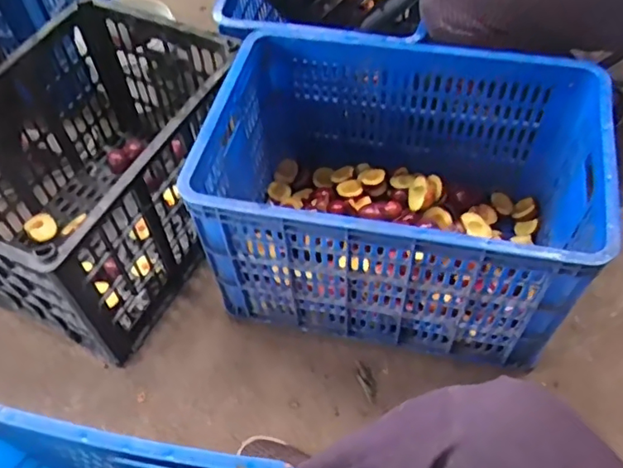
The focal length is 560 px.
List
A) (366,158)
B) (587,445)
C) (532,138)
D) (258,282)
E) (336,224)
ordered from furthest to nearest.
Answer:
(366,158)
(532,138)
(258,282)
(336,224)
(587,445)

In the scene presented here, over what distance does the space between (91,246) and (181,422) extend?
36.7 centimetres

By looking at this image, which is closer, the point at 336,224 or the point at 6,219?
the point at 336,224

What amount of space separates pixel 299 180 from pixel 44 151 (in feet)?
1.544

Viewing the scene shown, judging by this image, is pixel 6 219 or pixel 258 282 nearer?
pixel 258 282

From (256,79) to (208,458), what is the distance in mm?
651

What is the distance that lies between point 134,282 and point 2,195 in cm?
29.5

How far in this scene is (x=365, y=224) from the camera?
684 mm

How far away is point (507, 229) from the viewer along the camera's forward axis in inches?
40.35

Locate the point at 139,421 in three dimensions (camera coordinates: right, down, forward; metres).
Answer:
(-0.301, 0.328, 0.960)

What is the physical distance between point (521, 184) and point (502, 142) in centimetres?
9.1

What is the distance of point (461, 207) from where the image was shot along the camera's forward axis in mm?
1055

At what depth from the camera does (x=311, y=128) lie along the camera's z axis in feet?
3.460

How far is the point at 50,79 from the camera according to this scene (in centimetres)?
103.1

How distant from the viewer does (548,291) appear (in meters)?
0.703

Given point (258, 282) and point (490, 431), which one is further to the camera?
point (258, 282)

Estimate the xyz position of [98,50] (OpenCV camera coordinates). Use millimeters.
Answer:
(-397, -336, 1092)

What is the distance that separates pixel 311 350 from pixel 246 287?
159mm

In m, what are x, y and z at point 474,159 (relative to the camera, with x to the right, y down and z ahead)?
(0.293, -0.131, 1.032)

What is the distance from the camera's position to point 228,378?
93.0cm

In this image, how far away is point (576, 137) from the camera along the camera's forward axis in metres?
0.906

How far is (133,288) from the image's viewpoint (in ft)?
2.965

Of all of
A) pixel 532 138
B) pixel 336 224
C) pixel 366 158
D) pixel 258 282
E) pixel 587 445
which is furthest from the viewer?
pixel 366 158
